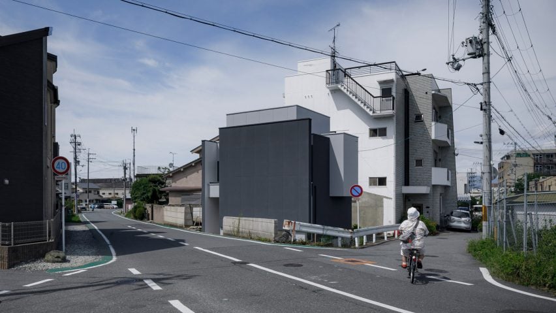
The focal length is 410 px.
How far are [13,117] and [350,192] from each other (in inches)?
580

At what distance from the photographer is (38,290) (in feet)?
27.3

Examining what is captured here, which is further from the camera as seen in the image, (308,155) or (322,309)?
(308,155)

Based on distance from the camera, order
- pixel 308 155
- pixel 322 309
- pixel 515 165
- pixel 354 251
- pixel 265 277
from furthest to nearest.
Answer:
pixel 515 165, pixel 308 155, pixel 354 251, pixel 265 277, pixel 322 309

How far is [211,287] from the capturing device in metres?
8.46

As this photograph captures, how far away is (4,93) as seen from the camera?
42.7ft

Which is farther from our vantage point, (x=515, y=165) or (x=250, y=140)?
(x=515, y=165)

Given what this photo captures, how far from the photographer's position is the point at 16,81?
13.4m

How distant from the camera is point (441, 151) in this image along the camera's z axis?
39.8m

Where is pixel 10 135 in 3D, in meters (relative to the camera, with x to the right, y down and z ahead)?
(-8.53, -0.67, 13.08)

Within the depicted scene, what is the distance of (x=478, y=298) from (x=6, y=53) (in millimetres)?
14938

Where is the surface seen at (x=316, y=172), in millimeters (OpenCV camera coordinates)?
(1987, 801, 20969)

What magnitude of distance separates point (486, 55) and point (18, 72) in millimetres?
18646

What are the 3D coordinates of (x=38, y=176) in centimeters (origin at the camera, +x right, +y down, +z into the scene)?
(-807, 66, 1383)

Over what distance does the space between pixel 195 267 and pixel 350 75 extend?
25.8 metres

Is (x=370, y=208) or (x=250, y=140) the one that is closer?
(x=250, y=140)

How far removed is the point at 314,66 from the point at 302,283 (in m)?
27.1

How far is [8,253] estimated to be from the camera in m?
10.9

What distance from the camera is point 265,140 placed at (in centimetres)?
2217

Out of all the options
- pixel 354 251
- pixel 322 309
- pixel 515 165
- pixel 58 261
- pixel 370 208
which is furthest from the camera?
pixel 515 165

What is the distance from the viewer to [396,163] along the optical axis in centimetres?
3119

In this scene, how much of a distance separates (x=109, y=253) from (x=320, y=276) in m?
8.42

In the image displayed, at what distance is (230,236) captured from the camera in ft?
66.8
